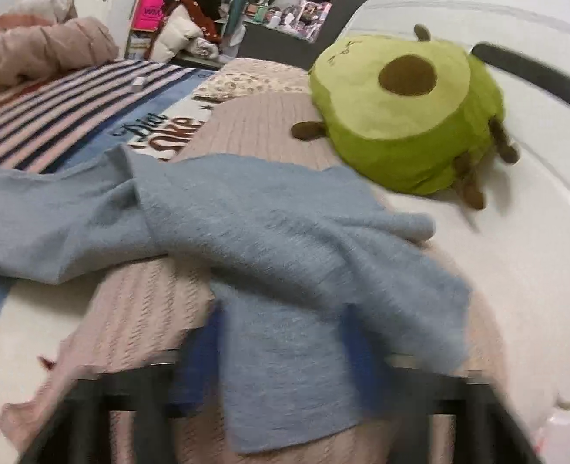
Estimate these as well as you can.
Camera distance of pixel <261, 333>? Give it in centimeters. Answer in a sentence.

Pixel <261, 333> is at a depth of 12.7 cm.

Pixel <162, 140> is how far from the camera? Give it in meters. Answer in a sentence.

Seen from the camera, pixel <162, 140> lies at a depth of 0.401 m.

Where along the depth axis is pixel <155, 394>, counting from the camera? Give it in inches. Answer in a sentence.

Pixel <155, 394> is at a depth of 2.3 in.

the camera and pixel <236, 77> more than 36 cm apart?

Yep

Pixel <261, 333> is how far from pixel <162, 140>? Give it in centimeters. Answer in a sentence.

In the real scene, pixel <162, 140> and pixel <261, 333> are separated by 39.5 cm, point to point.

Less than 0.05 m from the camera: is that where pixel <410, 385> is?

Nope

